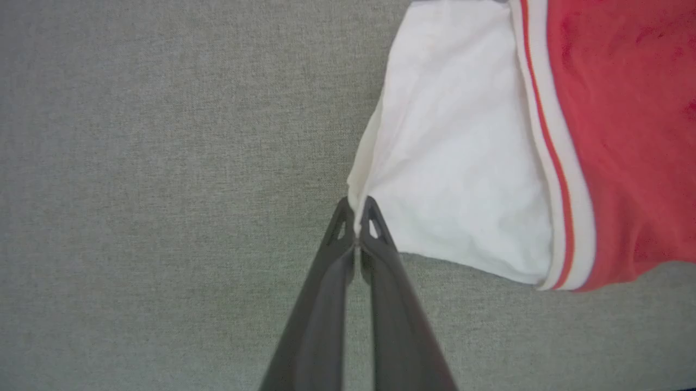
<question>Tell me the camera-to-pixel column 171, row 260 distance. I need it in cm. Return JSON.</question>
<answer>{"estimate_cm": 14.5}</answer>
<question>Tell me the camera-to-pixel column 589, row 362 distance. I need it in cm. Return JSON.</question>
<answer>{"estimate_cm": 13.5}</answer>
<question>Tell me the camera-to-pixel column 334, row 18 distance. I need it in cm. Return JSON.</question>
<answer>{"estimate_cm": 14.5}</answer>
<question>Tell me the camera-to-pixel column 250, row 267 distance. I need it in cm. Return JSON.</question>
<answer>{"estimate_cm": 14.3}</answer>
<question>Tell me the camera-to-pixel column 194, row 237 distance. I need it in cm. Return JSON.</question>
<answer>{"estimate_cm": 14.5}</answer>
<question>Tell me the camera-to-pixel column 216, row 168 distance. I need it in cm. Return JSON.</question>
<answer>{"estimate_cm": 14.5}</answer>
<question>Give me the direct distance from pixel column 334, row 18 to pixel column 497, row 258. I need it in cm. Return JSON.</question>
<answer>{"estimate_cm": 15.4}</answer>
